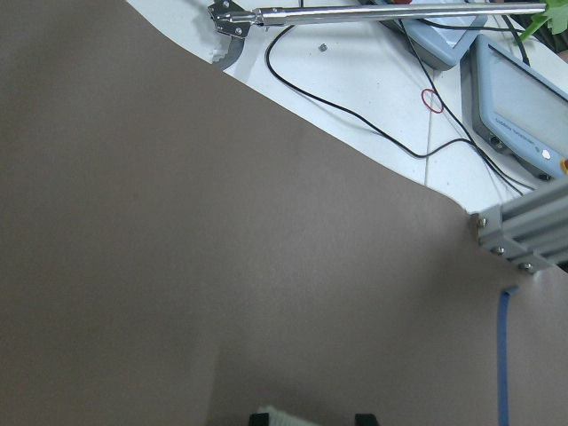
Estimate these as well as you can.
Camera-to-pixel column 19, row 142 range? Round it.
0.20 m
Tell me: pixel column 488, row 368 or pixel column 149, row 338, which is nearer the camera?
pixel column 149, row 338
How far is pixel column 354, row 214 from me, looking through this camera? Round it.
0.29 m
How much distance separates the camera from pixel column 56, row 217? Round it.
0.20 m
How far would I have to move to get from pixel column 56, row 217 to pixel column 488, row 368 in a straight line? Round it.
0.29 m
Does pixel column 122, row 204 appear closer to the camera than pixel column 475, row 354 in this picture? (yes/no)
yes
